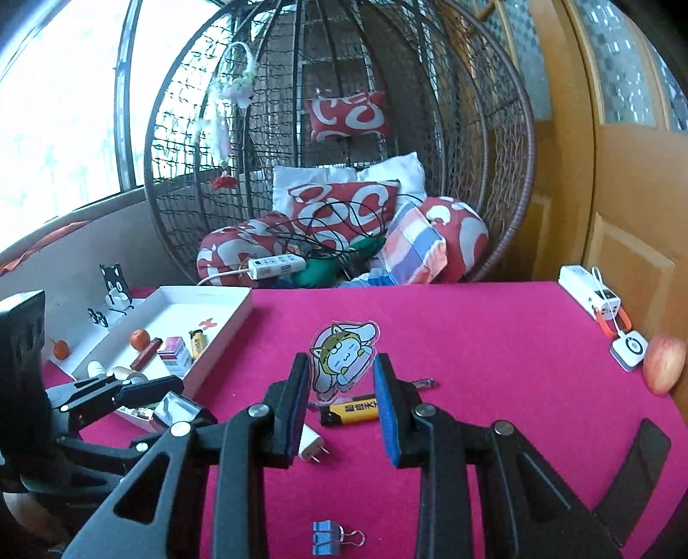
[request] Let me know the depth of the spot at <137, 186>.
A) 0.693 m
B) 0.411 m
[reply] A) 0.693 m
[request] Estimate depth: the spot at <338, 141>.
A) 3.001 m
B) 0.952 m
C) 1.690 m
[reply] B) 0.952 m
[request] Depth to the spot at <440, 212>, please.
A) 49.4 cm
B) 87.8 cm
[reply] A) 49.4 cm
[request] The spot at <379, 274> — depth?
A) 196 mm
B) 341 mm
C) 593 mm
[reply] C) 593 mm
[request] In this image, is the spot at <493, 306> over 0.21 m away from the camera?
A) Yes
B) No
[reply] A) Yes
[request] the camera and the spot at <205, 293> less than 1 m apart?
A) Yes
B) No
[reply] A) Yes
